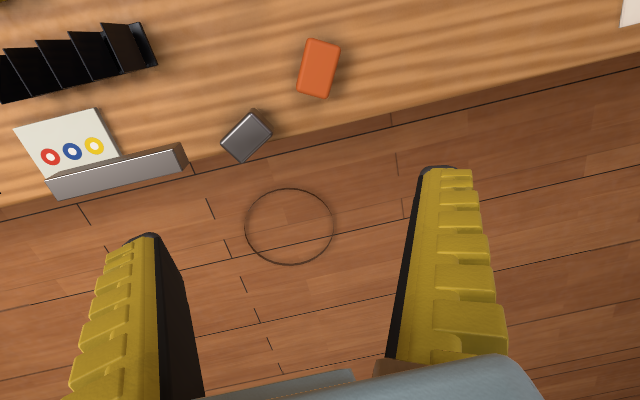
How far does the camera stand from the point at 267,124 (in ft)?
1.984

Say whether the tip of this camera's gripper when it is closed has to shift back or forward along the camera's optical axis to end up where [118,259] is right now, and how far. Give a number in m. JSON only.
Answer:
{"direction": "back", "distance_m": 0.021}

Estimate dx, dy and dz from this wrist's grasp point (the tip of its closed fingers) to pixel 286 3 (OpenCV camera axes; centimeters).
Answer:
(-4.6, -34.4, 41.0)

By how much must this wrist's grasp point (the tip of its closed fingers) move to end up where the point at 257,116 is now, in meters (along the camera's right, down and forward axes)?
(-0.102, -0.163, 0.448)

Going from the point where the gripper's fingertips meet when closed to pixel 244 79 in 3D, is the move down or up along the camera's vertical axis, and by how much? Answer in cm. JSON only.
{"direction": "up", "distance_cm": 23.4}

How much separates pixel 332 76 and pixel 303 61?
55 millimetres

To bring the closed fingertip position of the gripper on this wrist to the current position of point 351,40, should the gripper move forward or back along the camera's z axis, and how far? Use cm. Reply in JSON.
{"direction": "forward", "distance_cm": 44.2}

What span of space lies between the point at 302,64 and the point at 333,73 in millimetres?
55

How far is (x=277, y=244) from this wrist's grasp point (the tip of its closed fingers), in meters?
1.547

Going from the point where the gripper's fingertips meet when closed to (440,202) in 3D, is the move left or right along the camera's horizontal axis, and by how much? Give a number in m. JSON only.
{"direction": "right", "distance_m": 0.049}

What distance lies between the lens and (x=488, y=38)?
0.595 meters

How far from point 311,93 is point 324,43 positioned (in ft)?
0.269

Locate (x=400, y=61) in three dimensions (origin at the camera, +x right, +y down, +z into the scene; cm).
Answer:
(14.9, -25.6, 60.2)

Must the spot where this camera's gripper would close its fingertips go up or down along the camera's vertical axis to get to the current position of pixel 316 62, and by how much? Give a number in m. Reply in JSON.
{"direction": "up", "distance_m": 0.243}

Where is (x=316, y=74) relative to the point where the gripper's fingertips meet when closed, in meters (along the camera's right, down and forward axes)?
(0.005, -0.227, 0.416)

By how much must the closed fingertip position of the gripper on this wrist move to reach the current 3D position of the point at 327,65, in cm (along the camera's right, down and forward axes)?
(2.4, -24.0, 41.1)

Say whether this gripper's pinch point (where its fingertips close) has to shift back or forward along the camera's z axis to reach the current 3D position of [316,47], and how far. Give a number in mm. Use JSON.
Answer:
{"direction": "forward", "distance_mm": 398}

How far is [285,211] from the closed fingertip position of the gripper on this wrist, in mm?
1445

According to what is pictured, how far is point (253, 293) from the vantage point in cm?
179.0

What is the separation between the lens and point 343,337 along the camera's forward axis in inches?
78.43
